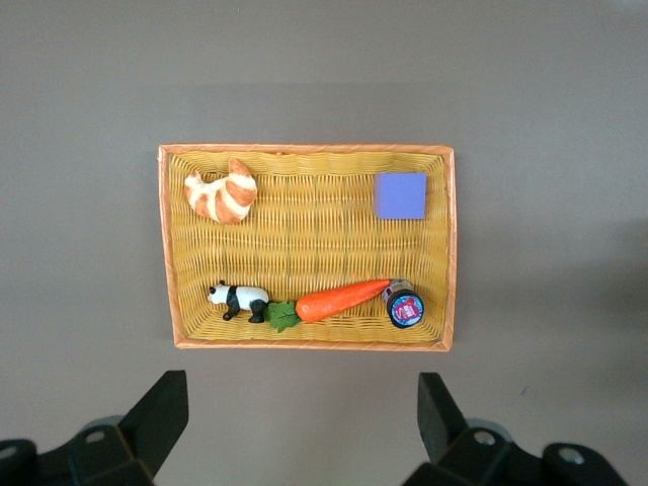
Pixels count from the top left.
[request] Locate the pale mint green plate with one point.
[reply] I don't see any pale mint green plate in this image.
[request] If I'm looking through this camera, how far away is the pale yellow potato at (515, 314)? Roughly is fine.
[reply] I can't see the pale yellow potato here.
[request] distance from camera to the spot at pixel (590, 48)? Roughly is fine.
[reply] The z-distance from the camera to the spot at pixel (590, 48) is 56 cm.
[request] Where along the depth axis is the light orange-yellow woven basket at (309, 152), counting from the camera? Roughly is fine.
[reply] Looking through the camera, the light orange-yellow woven basket at (309, 152) is about 53 cm away.
